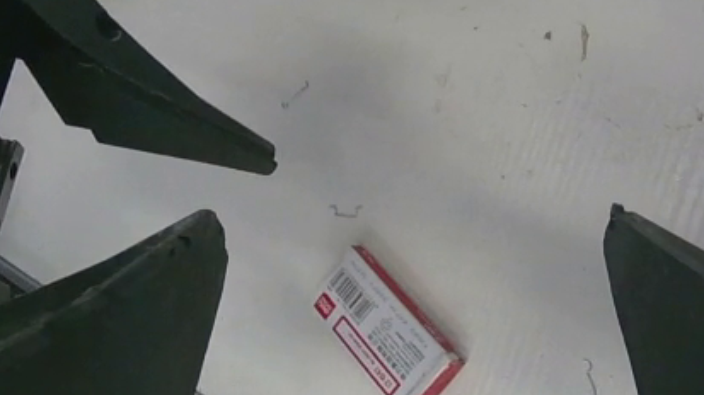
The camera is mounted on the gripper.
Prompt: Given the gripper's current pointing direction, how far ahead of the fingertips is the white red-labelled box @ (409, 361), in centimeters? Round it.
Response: Around 3 cm

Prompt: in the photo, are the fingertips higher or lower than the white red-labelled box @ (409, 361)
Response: Higher

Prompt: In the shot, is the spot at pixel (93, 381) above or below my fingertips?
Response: Below

